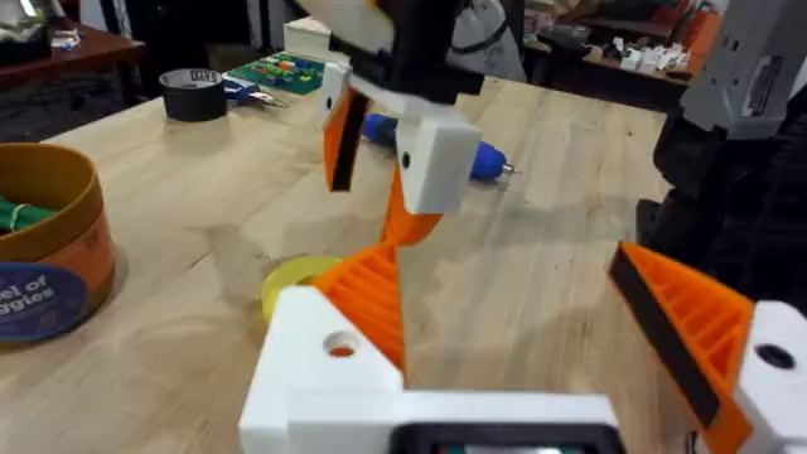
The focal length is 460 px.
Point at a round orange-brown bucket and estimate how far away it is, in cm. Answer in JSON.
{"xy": [57, 254], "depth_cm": 30.0}
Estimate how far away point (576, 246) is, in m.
0.49
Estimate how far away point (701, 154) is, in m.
0.37
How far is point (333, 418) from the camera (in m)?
0.10
